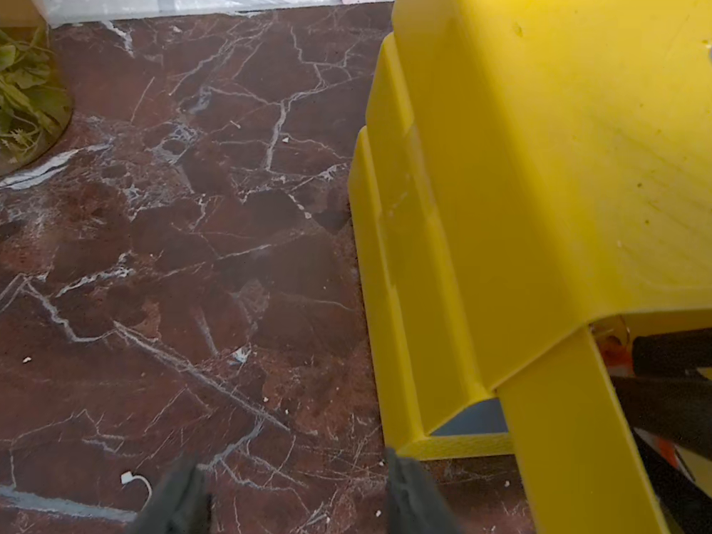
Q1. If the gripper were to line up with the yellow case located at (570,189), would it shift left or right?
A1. Right.

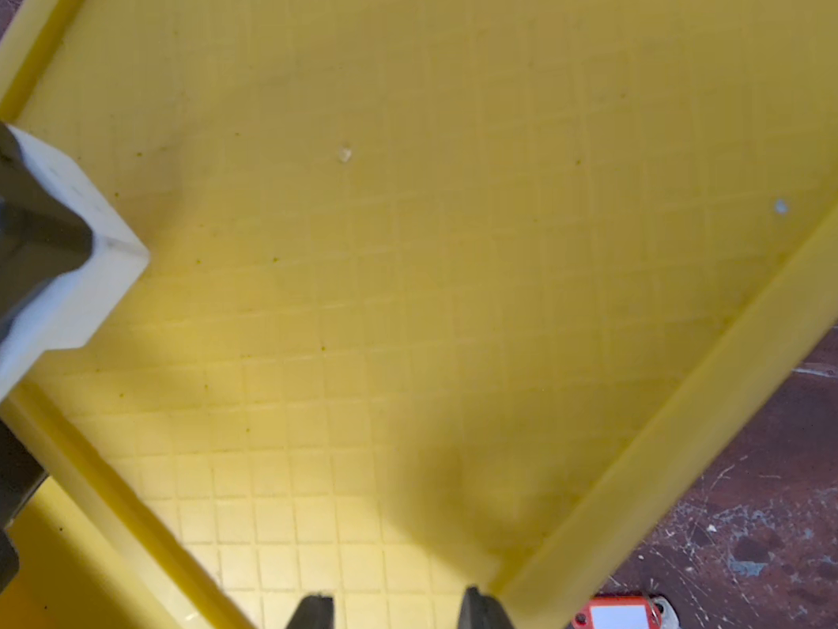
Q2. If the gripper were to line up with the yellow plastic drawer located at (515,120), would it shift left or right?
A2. Right.

